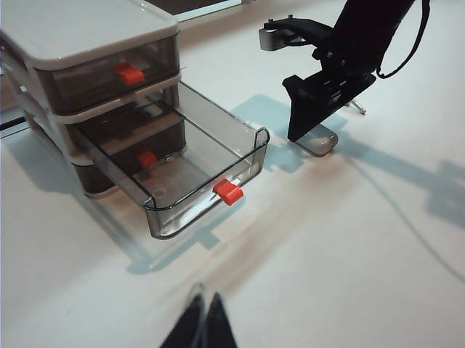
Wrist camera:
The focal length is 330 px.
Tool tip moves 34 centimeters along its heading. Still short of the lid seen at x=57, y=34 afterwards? no
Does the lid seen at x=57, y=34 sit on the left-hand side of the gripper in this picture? yes
